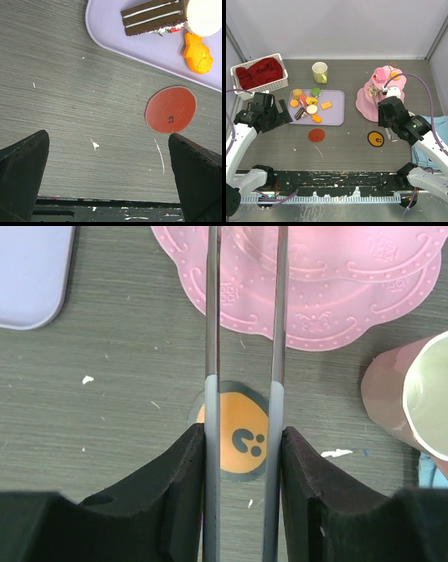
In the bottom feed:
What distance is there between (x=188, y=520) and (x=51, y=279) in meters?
0.299

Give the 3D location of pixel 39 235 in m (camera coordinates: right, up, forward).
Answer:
(-0.162, 0.140, 0.327)

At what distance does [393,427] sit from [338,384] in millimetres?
82

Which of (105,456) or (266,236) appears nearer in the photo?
(266,236)

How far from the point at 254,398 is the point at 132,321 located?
0.422 feet

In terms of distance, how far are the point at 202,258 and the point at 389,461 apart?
0.247 meters

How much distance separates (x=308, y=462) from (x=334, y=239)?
6.55 inches

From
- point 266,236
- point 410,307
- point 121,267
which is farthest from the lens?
point 121,267

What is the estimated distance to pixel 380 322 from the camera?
0.303 meters

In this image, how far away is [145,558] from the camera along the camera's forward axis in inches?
2.49

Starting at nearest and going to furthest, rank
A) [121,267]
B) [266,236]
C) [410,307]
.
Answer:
[266,236], [410,307], [121,267]

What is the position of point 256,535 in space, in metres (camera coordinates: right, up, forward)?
(0.030, -0.130, 0.332)

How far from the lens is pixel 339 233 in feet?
0.702

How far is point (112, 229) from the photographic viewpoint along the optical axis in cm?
32.6

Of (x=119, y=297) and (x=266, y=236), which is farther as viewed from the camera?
(x=119, y=297)

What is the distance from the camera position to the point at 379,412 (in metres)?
0.260

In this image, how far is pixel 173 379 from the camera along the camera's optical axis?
0.330 metres

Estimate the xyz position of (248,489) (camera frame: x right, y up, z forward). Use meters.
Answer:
(0.023, -0.087, 0.330)

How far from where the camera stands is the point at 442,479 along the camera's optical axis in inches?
11.55

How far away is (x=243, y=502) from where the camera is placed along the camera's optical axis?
0.331 m

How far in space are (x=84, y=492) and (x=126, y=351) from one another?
0.133m

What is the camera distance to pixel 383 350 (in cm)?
31.9

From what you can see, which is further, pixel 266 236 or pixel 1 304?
pixel 1 304
